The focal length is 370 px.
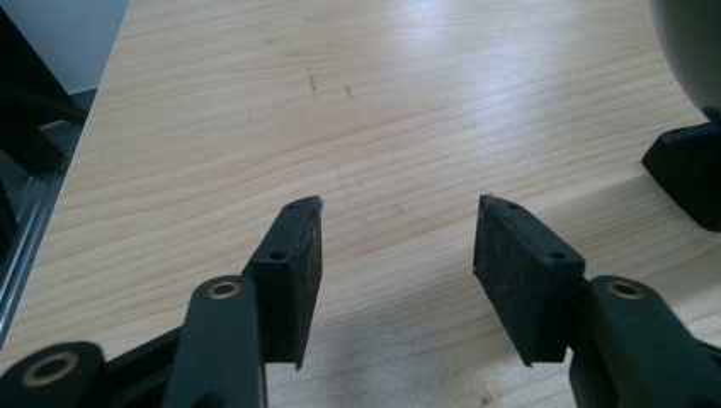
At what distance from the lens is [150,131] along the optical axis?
22.9 centimetres

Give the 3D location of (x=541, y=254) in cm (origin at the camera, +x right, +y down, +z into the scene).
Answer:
(3.6, 1.0, 7.4)

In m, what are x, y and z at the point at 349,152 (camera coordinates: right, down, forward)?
(-0.006, -0.027, 0.196)

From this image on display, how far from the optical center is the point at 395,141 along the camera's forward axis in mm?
197

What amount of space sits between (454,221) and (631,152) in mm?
96

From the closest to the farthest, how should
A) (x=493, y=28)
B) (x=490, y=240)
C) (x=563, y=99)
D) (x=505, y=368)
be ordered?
(x=490, y=240) → (x=505, y=368) → (x=563, y=99) → (x=493, y=28)

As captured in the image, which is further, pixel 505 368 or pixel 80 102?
pixel 80 102

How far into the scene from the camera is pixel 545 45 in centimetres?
24.3

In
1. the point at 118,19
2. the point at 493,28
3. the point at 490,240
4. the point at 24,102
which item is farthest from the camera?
the point at 118,19

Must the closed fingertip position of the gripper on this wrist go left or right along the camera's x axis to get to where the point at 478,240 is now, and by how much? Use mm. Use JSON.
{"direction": "right", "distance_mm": 26}

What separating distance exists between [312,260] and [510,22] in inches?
10.11

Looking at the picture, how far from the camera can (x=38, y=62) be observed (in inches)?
40.14

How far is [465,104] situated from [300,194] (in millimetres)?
109

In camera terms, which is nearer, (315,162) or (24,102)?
(315,162)

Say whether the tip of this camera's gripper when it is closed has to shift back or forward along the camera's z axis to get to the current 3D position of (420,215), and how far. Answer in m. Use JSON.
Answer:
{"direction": "forward", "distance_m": 0.051}

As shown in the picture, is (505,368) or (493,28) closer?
(505,368)

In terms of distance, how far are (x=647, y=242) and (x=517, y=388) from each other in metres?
0.082

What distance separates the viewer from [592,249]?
5.70 inches

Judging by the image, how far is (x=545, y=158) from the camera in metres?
0.178

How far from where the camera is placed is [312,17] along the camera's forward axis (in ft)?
1.007

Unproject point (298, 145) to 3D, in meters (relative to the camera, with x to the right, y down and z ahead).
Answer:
(-0.035, -0.032, 0.204)

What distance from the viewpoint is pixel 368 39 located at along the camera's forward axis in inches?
10.75

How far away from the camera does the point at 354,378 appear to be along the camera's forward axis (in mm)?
124

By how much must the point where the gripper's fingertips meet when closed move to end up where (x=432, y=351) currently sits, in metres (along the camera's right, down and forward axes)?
(0.015, 0.043, 0.013)

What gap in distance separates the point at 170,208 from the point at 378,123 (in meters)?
0.118

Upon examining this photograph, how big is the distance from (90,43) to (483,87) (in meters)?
1.472

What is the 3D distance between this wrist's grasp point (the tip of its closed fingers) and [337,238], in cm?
5.2
